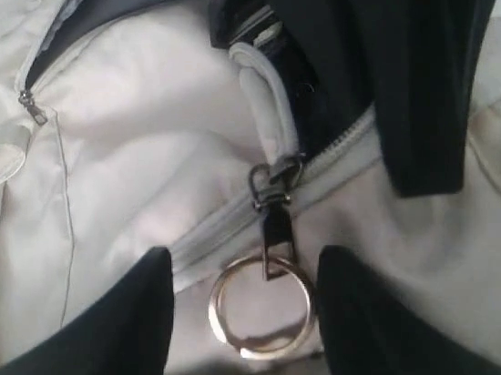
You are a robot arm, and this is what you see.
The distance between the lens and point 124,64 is 340 mm.
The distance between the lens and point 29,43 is 334 mm.
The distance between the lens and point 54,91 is 369 mm.
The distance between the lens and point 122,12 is 349 mm.
